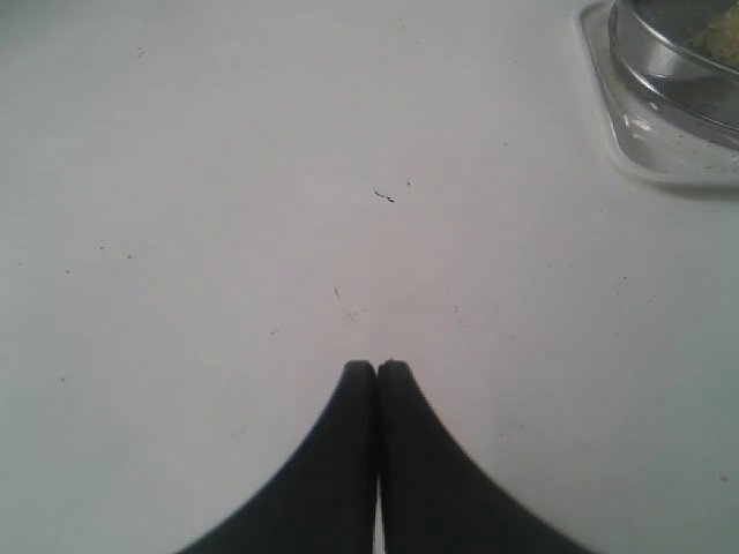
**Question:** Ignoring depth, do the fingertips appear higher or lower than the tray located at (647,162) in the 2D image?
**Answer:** In the 2D image, the fingertips appear lower than the tray located at (647,162).

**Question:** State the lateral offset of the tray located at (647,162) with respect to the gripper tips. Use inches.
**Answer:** Roughly 6 in right for the tray located at (647,162).

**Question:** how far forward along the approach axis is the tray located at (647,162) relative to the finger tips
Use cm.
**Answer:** Roughly 21 cm.

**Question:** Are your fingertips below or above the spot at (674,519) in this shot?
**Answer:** The fingertips appear above the spot at (674,519) in the shot.

